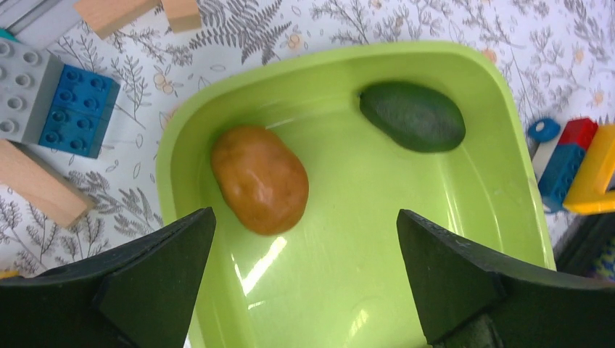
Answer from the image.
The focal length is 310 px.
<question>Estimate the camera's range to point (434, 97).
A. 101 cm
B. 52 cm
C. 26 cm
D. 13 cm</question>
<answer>C</answer>
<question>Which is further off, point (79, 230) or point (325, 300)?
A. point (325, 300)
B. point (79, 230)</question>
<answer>A</answer>
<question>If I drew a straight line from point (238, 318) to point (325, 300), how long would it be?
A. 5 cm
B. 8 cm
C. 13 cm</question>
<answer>B</answer>
